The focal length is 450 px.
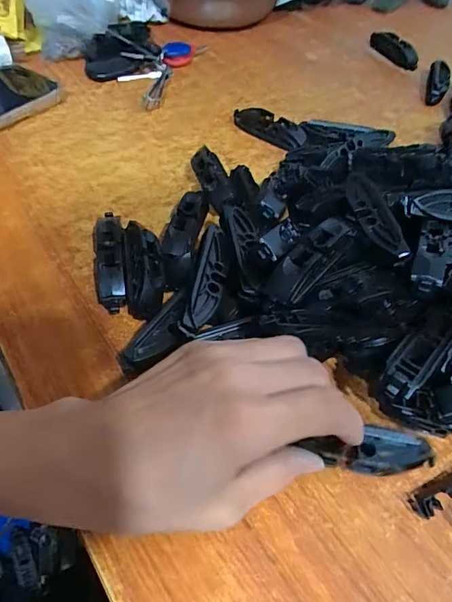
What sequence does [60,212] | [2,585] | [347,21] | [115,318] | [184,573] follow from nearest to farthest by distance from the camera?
[184,573]
[115,318]
[60,212]
[2,585]
[347,21]

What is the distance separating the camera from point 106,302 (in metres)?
0.278

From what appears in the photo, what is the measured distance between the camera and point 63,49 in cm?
47.5

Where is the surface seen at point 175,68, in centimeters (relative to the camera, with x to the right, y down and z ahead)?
(-5.5, -25.2, 48.7)

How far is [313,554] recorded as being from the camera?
199 mm

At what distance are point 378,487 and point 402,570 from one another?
3.5cm

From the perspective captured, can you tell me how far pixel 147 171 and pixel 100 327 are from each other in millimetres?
156

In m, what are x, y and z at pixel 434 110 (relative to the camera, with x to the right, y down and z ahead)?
(0.211, -0.193, 0.457)

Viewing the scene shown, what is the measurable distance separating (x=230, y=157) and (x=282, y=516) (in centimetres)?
28.8

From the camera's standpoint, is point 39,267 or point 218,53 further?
point 218,53

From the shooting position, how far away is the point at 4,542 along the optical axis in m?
0.523

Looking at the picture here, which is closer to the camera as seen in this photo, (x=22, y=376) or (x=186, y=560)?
(x=186, y=560)

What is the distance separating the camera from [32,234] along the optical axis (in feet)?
1.051

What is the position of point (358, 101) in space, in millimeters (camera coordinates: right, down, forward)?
(132, -200, 452)

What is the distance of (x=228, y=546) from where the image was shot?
198 millimetres

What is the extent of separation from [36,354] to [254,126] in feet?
0.899

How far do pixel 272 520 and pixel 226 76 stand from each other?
0.447m

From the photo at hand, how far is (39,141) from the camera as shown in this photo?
0.393m

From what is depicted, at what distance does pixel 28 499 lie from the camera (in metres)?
0.165

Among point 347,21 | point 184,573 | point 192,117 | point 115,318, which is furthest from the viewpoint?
point 347,21

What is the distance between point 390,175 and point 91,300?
219 mm

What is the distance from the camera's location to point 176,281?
10.98 inches

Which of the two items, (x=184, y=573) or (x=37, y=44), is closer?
(x=184, y=573)
